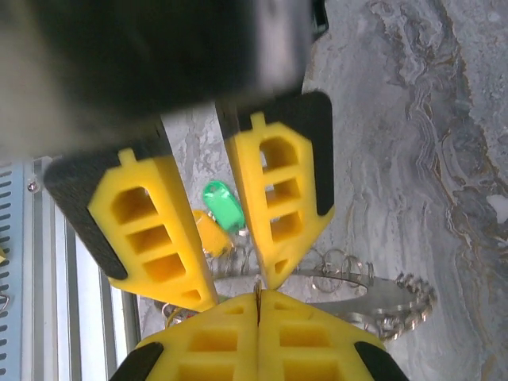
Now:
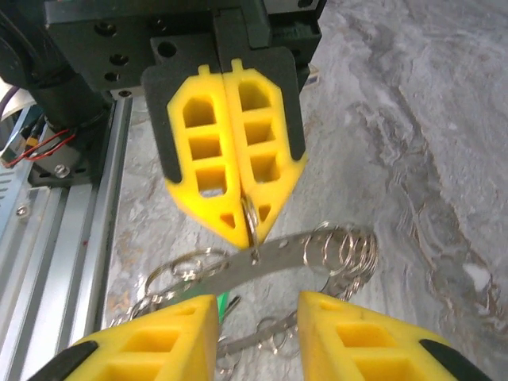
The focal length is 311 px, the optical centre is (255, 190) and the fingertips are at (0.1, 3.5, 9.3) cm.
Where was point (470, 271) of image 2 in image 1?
[493, 204]
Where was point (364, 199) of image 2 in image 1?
[381, 131]
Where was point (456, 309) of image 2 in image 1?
[475, 245]
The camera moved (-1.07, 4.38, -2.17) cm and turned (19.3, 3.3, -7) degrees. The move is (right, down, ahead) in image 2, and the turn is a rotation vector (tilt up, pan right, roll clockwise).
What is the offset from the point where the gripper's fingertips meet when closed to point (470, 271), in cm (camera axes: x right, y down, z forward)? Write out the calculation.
Match in image 1: (493, 204)
Lens distortion: small
With the camera's turn undone = (493, 204) rotated by (-19.3, -3.3, 7) degrees = (475, 342)
Parallax in y = 342 - 271 = 71 px
Pixels from centre = 342 - 190 = 152 px
Depth = (focal length · move down - pixels from centre · move ahead) / parallax = (311 · 4.38 - 152 · (-2.17)) / 71 = (1362.18 - (-329.84)) / 71 = 1692.02 / 71 = 23.8 cm
Right of the camera ≈ 16.7 cm
Down from the camera ≈ 6.3 cm
From the fingertips = (right, down, depth) - fingertips = (16.7, 6.3, 23.8) - (0.1, 3.5, 9.3) = (16.6, 2.8, 14.5) cm
Would the fingertips close on that exact spot? no
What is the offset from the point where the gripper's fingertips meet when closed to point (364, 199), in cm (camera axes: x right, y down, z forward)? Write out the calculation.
Match in image 1: (381, 131)
Lens distortion: small
With the camera's turn undone = (381, 131) rotated by (-19.3, -3.3, 7) degrees = (360, 251)
Parallax in y = 251 - 199 = 52 px
Pixels from centre = 251 - 190 = 61 px
Depth = (focal length · move down - pixels from centre · move ahead) / parallax = (311 · 4.38 - 61 · (-2.17)) / 52 = (1362.18 - (-132.37)) / 52 = 1494.55 / 52 = 28.7 cm
Right of the camera = (x - centre x) · depth / focal length = (364 - 255) · 28.7 / 311 = 10.1 cm
Down from the camera = (y - centre y) · depth / focal length = (199 - 190) · 28.7 / 311 = 0.8 cm
From the fingertips = (right, down, depth) - fingertips = (10.1, 0.8, 28.7) - (0.1, 3.5, 9.3) = (10.0, -2.7, 19.4) cm
Would the fingertips close on that exact spot? no
